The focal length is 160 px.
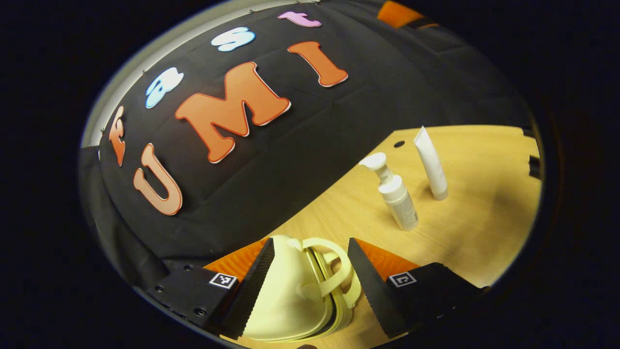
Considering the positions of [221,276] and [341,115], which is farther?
[341,115]

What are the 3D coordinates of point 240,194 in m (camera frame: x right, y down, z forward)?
(-0.279, 0.081, 0.582)

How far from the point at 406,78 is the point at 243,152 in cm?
77.0

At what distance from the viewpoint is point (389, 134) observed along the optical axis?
640mm

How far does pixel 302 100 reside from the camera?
0.53 meters

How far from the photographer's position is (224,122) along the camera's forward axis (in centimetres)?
47.9

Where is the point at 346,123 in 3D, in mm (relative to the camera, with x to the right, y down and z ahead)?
(153, -252, 599)

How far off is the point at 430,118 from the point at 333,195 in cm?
62.9

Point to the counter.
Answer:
(474, 228)

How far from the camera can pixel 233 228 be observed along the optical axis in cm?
61.1

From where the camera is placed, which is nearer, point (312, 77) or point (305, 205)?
point (312, 77)

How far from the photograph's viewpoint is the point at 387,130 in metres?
0.63

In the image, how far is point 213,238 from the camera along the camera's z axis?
58.9 cm

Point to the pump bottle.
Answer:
[397, 194]

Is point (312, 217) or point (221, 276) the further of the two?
point (312, 217)

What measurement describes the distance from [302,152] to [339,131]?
18.3 centimetres

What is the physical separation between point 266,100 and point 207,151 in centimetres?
31.5

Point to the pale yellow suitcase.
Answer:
(295, 291)

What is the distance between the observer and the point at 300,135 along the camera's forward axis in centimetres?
57.5

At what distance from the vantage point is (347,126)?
0.60 meters
